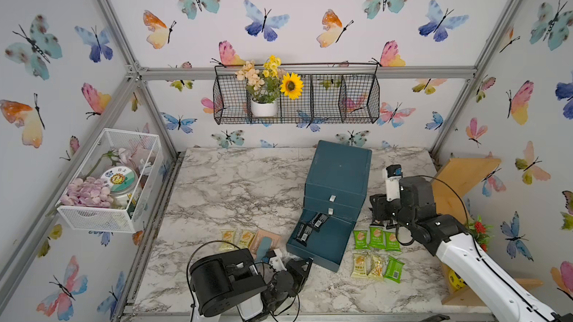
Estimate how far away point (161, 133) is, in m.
1.15
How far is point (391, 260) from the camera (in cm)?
90.7
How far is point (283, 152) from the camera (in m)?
1.24
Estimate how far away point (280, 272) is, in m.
0.71
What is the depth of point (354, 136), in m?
1.21
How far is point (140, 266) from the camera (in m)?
0.94
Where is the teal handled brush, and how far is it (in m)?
(264, 246), 0.934 m
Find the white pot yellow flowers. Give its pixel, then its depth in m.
(267, 81), 0.869 m
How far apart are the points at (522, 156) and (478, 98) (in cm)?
29.9
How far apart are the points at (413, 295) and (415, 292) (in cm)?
1.6
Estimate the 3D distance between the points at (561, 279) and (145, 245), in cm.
124.9
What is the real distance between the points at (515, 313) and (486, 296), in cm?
4.8
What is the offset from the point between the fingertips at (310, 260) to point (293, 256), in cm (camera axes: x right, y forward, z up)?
-5.6, 3.8, 0.3
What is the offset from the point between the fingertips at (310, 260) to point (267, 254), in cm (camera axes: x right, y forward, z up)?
-14.0, -2.4, 2.5
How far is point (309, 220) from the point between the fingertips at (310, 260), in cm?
15.0
